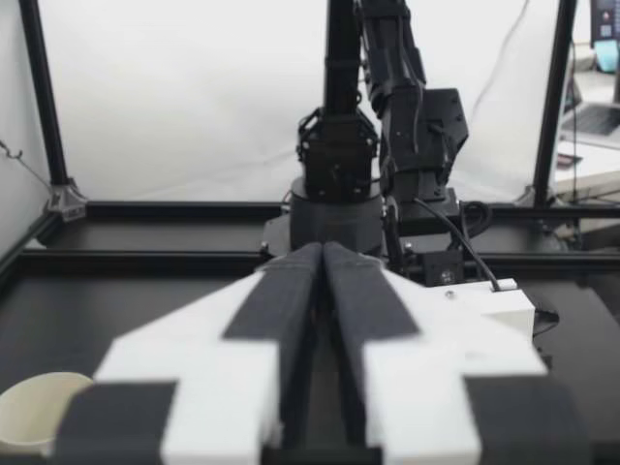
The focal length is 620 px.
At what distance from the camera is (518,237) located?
81.9 centimetres

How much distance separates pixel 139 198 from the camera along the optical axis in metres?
0.895

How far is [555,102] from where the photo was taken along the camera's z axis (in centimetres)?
85.5

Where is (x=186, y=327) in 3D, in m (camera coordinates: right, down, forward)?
(-0.017, 0.012, 0.072)

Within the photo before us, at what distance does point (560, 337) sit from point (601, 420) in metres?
0.117

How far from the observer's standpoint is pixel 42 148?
78.9cm

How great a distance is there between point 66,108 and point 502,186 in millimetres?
623

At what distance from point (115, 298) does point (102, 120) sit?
28.6 centimetres

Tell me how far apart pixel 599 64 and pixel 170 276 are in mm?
1312

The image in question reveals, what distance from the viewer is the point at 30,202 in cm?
76.2

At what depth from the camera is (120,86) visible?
2.721ft

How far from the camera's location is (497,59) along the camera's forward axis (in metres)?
0.841

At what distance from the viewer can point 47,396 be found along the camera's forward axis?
453mm

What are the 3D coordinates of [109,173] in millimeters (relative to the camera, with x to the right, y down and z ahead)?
(-308, -78, 871)

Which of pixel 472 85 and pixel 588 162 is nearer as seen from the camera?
pixel 472 85

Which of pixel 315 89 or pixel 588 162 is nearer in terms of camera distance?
pixel 315 89

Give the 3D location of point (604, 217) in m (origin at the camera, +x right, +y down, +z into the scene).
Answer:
(0.394, -0.017, 0.882)

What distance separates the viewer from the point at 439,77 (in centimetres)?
85.1

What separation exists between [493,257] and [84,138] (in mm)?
564

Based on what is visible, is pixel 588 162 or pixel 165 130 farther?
pixel 588 162

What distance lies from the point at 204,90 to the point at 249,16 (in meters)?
0.116
